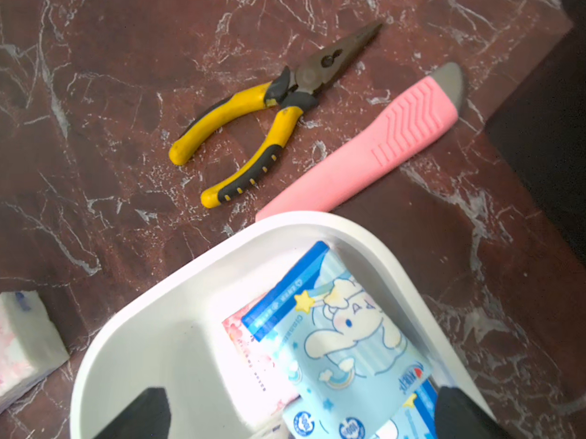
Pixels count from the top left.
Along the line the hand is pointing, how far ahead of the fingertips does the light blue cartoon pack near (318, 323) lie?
4.4 cm
